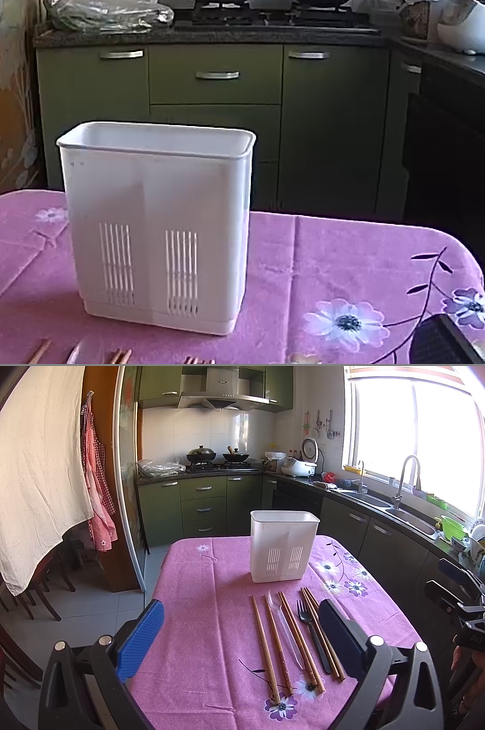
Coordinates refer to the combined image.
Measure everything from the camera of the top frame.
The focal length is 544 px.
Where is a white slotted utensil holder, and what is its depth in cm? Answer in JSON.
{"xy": [158, 225], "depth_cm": 40.4}
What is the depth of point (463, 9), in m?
1.439
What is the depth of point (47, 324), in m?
0.449
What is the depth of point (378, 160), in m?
1.995
